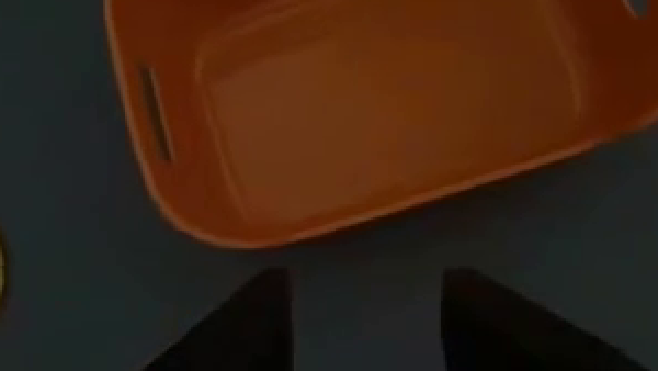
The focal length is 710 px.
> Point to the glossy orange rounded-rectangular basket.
(400, 25)
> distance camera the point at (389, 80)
25.3 centimeters
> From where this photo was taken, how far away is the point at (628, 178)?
24.4 centimeters
